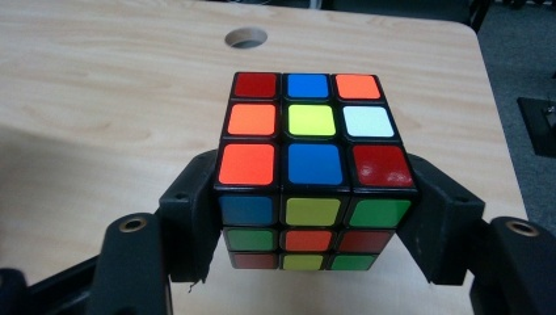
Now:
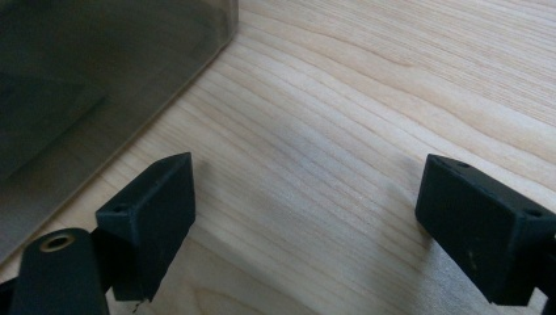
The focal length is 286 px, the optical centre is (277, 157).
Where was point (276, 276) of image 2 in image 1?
out of view
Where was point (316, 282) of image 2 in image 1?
out of view
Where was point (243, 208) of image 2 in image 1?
out of view
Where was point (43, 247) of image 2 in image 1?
on the gripper
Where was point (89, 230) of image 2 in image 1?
on the gripper
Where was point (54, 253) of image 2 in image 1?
on the gripper
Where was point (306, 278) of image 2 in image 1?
out of view
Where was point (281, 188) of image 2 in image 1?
out of view
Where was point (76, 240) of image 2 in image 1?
on the gripper
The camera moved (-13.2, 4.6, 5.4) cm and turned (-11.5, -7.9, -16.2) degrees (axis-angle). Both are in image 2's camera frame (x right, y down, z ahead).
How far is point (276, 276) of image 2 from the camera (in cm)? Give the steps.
In image 1: out of view, so can't triangulate
Estimated depth ≈ 9.1 cm
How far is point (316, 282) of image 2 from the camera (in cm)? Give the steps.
In image 1: out of view, so can't triangulate
Estimated depth ≈ 9.0 cm
